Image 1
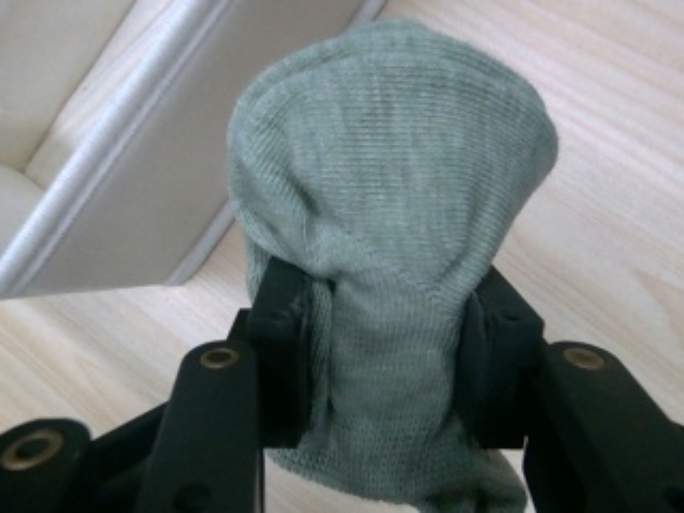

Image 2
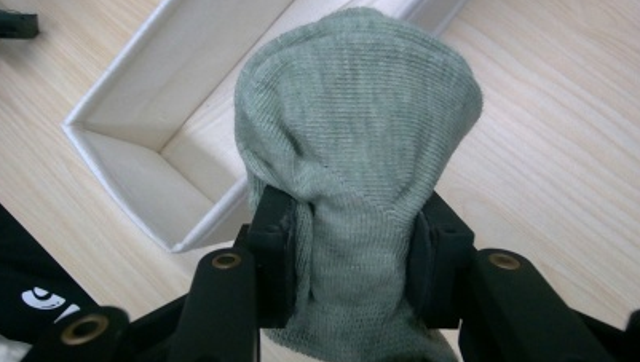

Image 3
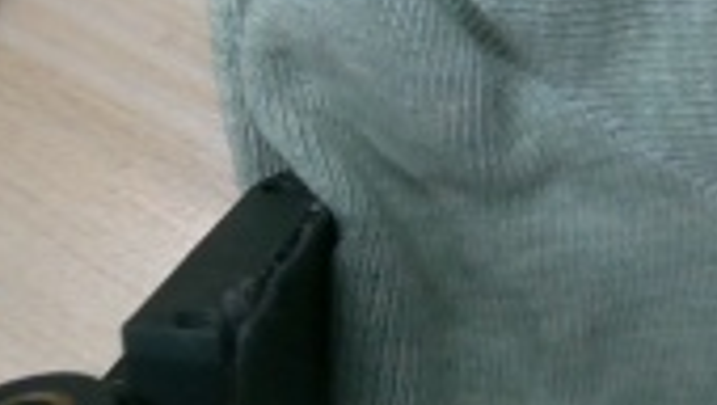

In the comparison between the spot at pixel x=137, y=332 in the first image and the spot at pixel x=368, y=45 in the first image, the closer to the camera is the spot at pixel x=368, y=45 in the first image.
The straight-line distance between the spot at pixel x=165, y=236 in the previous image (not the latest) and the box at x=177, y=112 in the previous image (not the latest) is 0.12 metres.
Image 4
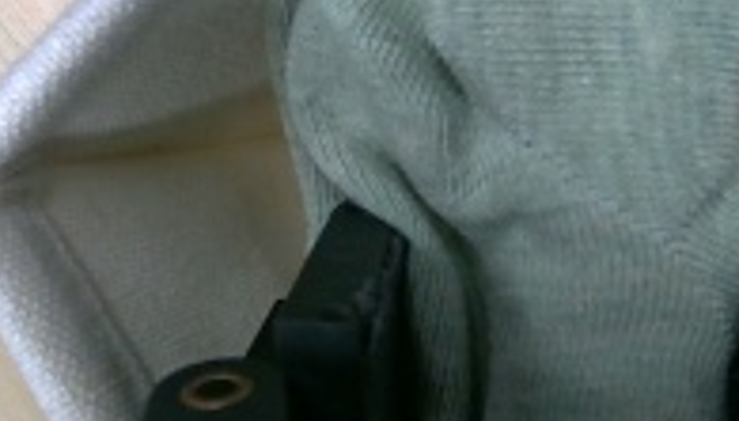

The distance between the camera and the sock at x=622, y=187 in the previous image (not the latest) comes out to 0.09 metres.
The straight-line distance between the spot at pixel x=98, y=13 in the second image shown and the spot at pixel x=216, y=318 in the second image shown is 0.35 metres.
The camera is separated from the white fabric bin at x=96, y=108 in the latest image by 0.09 metres.
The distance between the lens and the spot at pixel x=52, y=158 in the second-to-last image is 0.13 metres.
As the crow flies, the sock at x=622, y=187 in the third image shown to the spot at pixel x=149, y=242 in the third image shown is 0.07 metres.
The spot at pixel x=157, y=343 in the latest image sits 0.08 metres from the camera.
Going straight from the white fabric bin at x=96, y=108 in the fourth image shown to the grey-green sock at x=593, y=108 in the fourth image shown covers 0.05 metres.
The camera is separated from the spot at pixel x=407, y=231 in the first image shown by 0.08 metres.
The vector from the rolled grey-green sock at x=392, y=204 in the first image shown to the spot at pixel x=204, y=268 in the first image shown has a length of 0.17 metres.
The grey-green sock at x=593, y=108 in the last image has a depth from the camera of 0.08 metres.
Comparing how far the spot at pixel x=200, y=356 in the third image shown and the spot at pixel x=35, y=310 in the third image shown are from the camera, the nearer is the spot at pixel x=200, y=356 in the third image shown.
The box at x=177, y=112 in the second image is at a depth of 0.26 metres.
